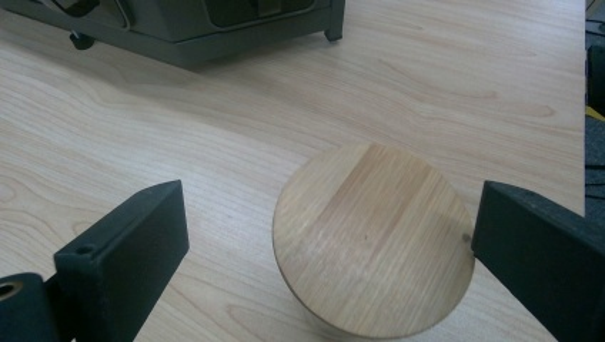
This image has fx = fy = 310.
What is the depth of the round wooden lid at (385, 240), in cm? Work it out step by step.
Physical size ≈ 6.1 cm
Edges: (273, 240), (471, 240)
Apparent size = 471 − 273 = 198 px
Depth = focal length × physical size / apparent size = 310 × 6.1 / 198 = 9.6 cm
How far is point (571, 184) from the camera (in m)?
0.186
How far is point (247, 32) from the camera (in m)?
0.216
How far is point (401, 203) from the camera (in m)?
0.101
